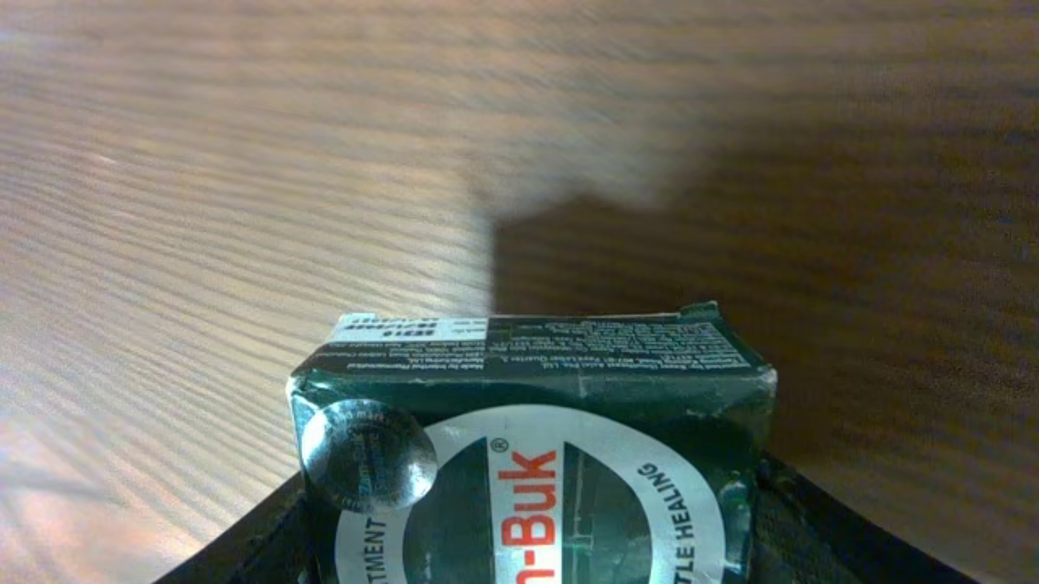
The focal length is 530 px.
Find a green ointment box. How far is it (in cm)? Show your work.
Pixel: (528, 445)
Edges: (297, 443), (762, 443)
Size in the image = 762 − 297 = 465 px
True size ≈ 6.1 cm
Depth = focal length × true size ÷ size in the image = 530 × 6.1 ÷ 465 = 7.0 cm
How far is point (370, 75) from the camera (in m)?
0.114
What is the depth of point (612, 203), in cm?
9.7
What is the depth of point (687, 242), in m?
0.092
